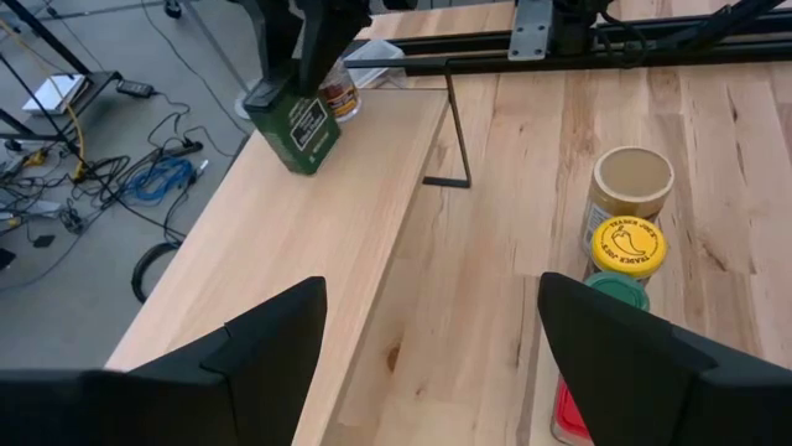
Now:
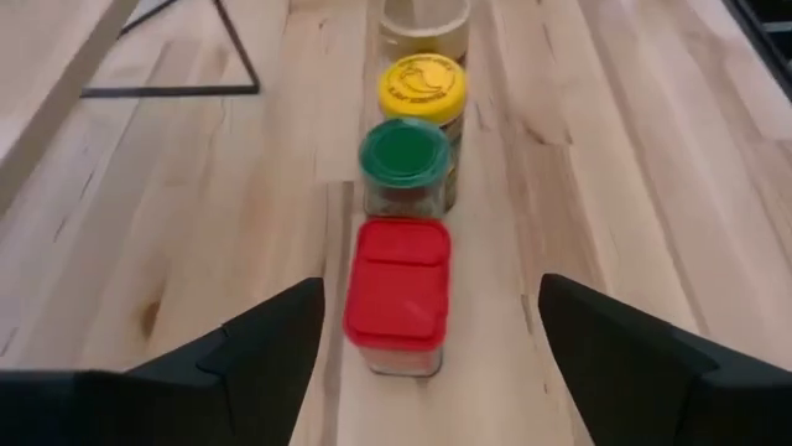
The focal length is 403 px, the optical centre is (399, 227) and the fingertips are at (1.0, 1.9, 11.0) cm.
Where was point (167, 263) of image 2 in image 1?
[404, 319]
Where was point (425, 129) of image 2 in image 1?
[629, 283]
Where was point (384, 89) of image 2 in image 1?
[599, 245]
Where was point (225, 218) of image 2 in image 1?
[444, 292]
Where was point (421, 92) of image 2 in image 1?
[629, 253]
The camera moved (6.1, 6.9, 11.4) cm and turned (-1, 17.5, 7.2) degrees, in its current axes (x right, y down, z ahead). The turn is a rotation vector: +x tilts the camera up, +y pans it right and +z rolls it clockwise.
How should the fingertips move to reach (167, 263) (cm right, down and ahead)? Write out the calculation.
In image 1: (404, 319)
Lens distortion: small
With the camera's turn undone = (404, 319) rotated by (1, -17.5, -7.2) degrees = (290, 322)
Shift in x = 290 - 167 = 123 px
Pixels from centre = 290 - 399 = -109 px
Depth = (focal length * move right - pixels from centre * move ahead) / shift = (403 * 6.1 - (-109) * 11.4) / 123 = (2458.3 - (-1242.6)) / 123 = 3700.9 / 123 = 30.1 cm
Right of the camera ≈ -17.5 cm
Down from the camera ≈ 2.7 cm
From the fingertips = (right, down, depth) - fingertips = (-17.5, 2.7, 30.1) - (1.0, 1.9, 11.0) = (-18.5, 0.8, 19.1) cm
Would the fingertips close on that exact spot? no
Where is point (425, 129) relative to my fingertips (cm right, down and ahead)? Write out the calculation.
In image 1: (629, 283)
Lens distortion: small
With the camera's turn undone = (629, 283) rotated by (1, -17.5, -7.2) degrees = (490, 251)
Shift in y = 251 - 129 = 122 px
Pixels from centre = 251 - 227 = 24 px
Depth = (focal length * move down - pixels from centre * move ahead) / shift = (403 * 6.9 - 24 * 11.4) / 122 = (2780.7 - 273.6) / 122 = 2507.1 / 122 = 20.6 cm
Right of the camera = (x - centre x) * depth / focal length = (425 - 399) * 20.6 / 403 = 1.3 cm
Down from the camera = (y - centre y) * depth / focal length = (129 - 227) * 20.6 / 403 = -5.0 cm
From the fingertips = (right, down, depth) - fingertips = (1.3, -5.0, 20.6) - (1.0, 1.9, 11.0) = (0.3, -6.9, 9.6) cm
Would the fingertips close on that exact spot? no
